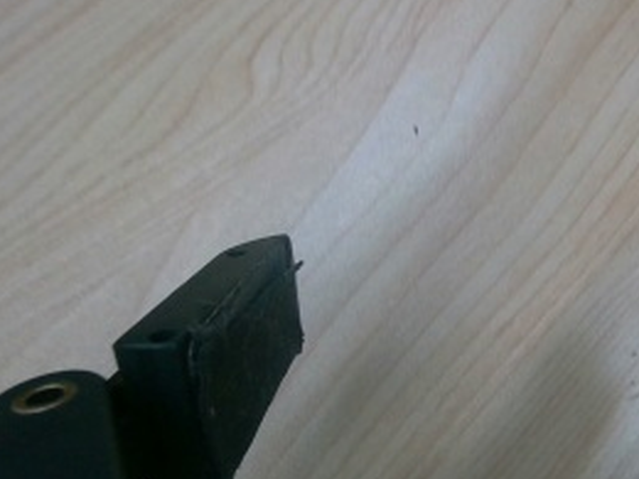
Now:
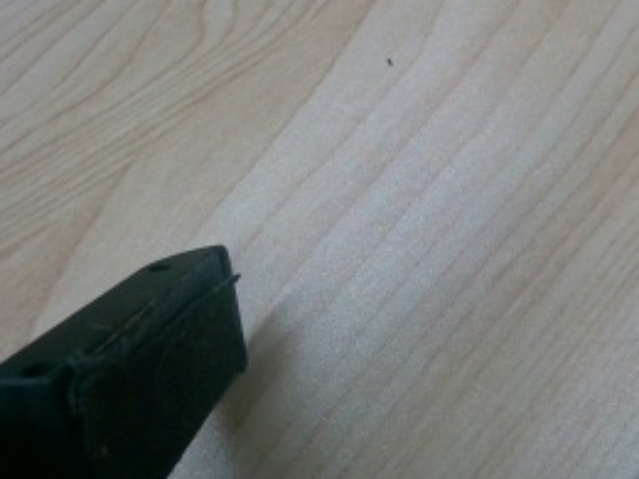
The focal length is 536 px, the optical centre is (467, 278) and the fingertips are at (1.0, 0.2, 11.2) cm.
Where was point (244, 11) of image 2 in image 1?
[288, 69]
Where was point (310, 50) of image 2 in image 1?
[347, 112]
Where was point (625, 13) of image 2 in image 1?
[619, 96]
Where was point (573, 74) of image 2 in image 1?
[572, 152]
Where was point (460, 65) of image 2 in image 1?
[477, 136]
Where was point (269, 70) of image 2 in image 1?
[310, 129]
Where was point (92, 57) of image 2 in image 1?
[154, 106]
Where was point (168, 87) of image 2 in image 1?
[222, 140]
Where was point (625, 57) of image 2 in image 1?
[616, 138]
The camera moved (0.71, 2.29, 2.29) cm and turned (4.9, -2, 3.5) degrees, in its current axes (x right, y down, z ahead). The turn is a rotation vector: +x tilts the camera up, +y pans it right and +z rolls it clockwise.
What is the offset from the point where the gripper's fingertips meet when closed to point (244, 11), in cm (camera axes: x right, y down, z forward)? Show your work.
In image 1: (288, 69)
Lens distortion: small
Corrected for the turn = (288, 69) rotated by (-4.9, 2, -3.5) degrees = (303, 132)
Parallax in y = 132 − 11 = 121 px
Pixels from centre = 132 − 278 = -146 px
Depth = (focal length × move down − pixels from centre × move ahead) ÷ parallax = (536 × 2.29 − (-146) × 2.29) ÷ 121 = (1227.44 − (-334.34)) ÷ 121 = 1561.78 ÷ 121 = 12.9 cm
Right of the camera = (x − centre x) × depth ÷ focal length = (244 − 467) × 12.9 ÷ 536 = -5.4 cm
Down from the camera = (y − centre y) × depth ÷ focal length = (11 − 278) × 12.9 ÷ 536 = -6.4 cm
From the fingertips = (right, down, depth) − fingertips = (-5.4, -6.4, 12.9) − (1.0, 0.2, 11.2) = (-6.4, -6.6, 1.7) cm
Between the fingers? no
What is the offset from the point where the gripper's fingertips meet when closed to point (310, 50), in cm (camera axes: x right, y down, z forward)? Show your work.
In image 1: (347, 112)
Lens distortion: small
Corrected for the turn = (347, 112) rotated by (-4.9, 2, -3.5) degrees = (361, 169)
Parallax in y = 169 − 50 = 119 px
Pixels from centre = 169 − 278 = -109 px
Depth = (focal length × move down − pixels from centre × move ahead) ÷ parallax = (536 × 2.29 − (-109) × 2.29) ÷ 119 = (1227.44 − (-249.61)) ÷ 119 = 1477.05 ÷ 119 = 12.4 cm
Right of the camera = (x − centre x) × depth ÷ focal length = (310 − 467) × 12.4 ÷ 536 = -3.6 cm
Down from the camera = (y − centre y) × depth ÷ focal length = (50 − 278) × 12.4 ÷ 536 = -5.3 cm
From the fingertips = (right, down, depth) − fingertips = (-3.6, -5.3, 12.4) − (1.0, 0.2, 11.2) = (-4.6, -5.5, 1.2) cm
Between the fingers? no
